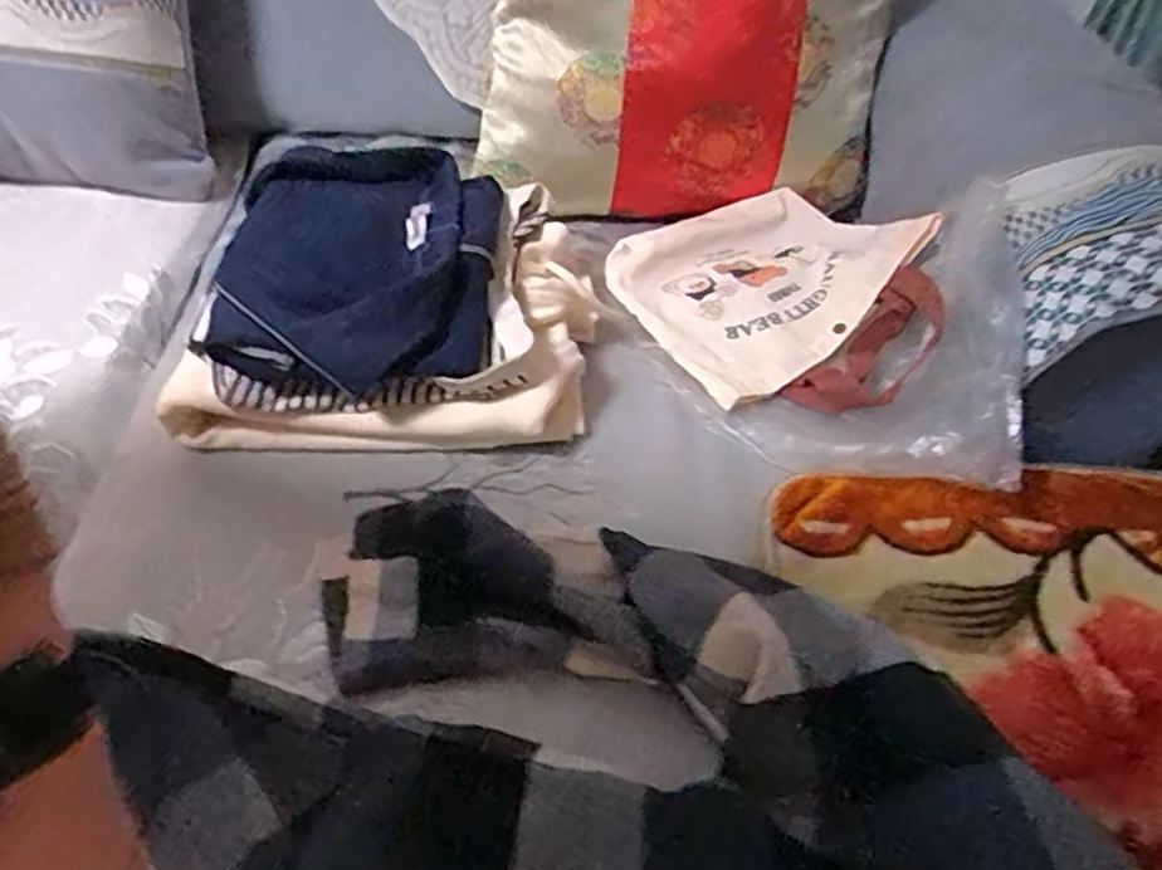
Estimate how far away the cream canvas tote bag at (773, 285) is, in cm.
75.7
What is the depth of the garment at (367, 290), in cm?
66.3
